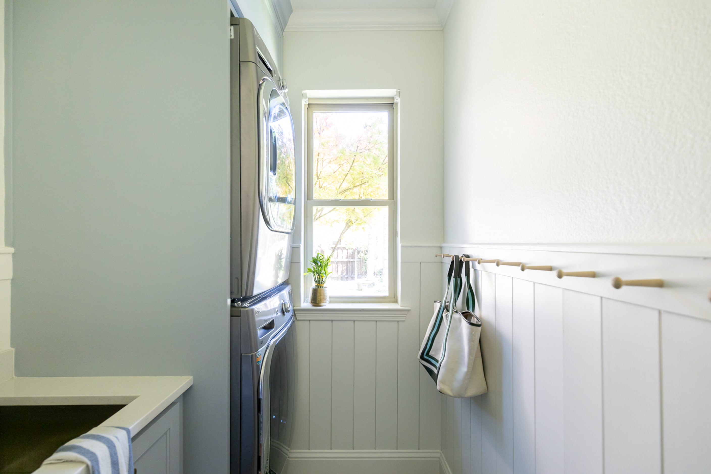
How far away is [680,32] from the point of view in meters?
0.56

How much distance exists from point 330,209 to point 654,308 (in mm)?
1750

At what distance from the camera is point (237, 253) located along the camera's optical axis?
122cm

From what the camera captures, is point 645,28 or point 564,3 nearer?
point 645,28

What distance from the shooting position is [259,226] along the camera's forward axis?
1.28m

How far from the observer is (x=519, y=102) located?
1.10m

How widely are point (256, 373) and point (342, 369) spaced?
33.3 inches

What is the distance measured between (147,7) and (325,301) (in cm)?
145

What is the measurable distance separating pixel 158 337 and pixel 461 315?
1.01 meters

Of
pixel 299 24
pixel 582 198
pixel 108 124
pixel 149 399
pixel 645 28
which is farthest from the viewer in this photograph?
pixel 299 24

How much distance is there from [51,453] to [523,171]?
1510 millimetres

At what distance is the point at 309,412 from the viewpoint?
2.00 metres

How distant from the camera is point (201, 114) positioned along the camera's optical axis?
47.2 inches

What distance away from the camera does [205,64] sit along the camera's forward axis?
1.20 meters

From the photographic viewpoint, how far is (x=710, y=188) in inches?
19.9

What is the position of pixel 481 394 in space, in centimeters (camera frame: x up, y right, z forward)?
(-55, 44, 131)

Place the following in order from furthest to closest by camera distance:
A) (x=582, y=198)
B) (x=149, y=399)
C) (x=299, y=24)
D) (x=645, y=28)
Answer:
(x=299, y=24), (x=149, y=399), (x=582, y=198), (x=645, y=28)

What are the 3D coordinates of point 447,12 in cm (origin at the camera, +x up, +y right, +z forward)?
(115, 47, 192)

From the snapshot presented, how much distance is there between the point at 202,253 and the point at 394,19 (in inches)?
64.3

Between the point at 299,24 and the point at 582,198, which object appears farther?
the point at 299,24

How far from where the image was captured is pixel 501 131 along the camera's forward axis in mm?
1242

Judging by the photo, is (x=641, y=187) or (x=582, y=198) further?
(x=582, y=198)

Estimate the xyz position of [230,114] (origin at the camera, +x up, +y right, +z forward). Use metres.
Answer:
(0.40, -0.41, 1.22)
